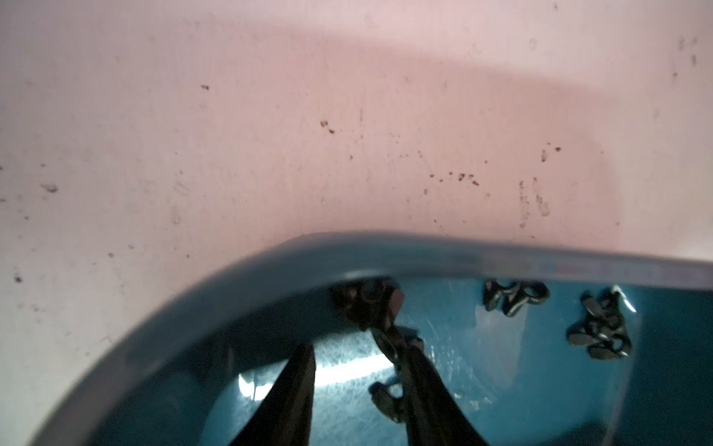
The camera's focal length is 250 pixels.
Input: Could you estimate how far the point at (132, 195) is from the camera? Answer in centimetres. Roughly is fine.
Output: 8
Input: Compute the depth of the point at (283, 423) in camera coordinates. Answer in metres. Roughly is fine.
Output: 0.06
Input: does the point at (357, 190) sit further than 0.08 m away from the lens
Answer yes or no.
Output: Yes.
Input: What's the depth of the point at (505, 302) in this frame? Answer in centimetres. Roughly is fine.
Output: 13
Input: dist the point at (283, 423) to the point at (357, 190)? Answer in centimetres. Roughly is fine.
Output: 7
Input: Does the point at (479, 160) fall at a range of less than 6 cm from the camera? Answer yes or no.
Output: No.
